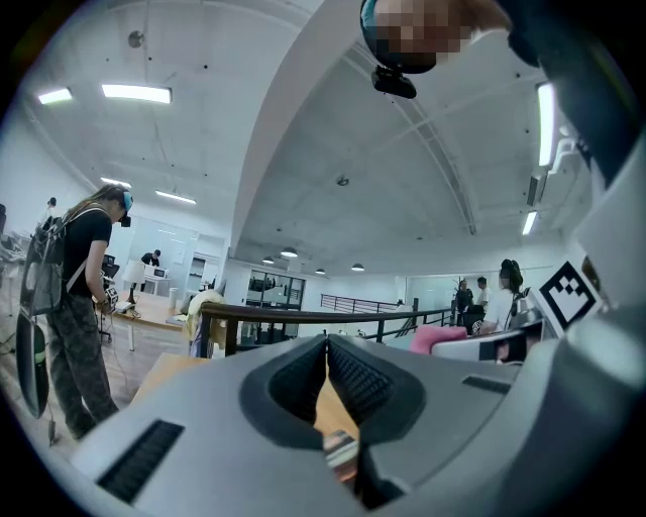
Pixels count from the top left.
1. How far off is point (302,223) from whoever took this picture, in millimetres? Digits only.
4803
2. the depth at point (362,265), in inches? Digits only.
236.1
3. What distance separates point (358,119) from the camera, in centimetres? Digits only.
167.8
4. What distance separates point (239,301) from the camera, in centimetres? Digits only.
570.4
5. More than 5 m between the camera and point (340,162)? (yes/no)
No.
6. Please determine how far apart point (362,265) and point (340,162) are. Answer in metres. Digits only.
4.245
